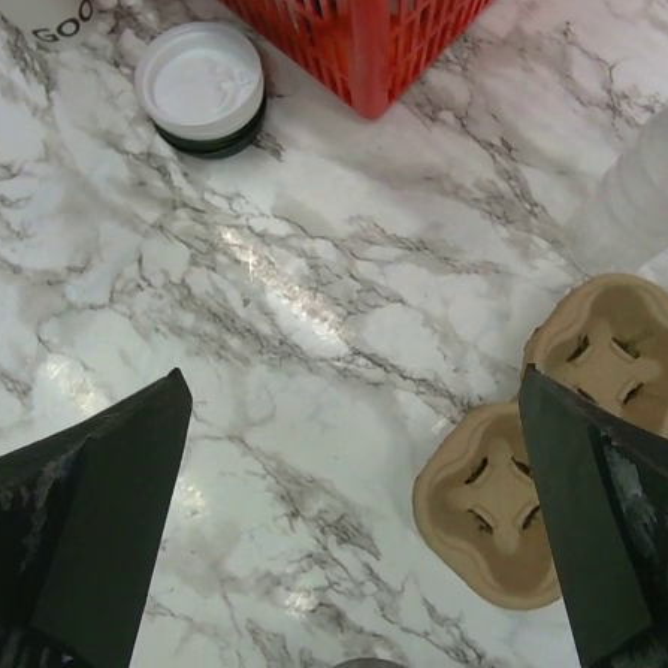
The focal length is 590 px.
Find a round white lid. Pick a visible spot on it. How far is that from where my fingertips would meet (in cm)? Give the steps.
Where the fingertips would meet: pixel (352, 390), depth ≈ 14.9 cm
Round white lid: pixel (200, 84), depth ≈ 44.1 cm
Ahead = object depth - fingertip depth = 44.1 - 14.9 = 29.2 cm
Right of the fingertips ≈ -12.6 cm
Down from the fingertips ≈ -19.2 cm
Straight-line distance = √(ahead² + right² + down²) = √(29.2² + (-12.6)² + (-19.2)²) = 37.1 cm
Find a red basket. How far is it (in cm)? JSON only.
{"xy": [363, 18], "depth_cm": 32.2}
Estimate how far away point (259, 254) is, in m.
0.45
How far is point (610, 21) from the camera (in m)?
0.49
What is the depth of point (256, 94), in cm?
43.3
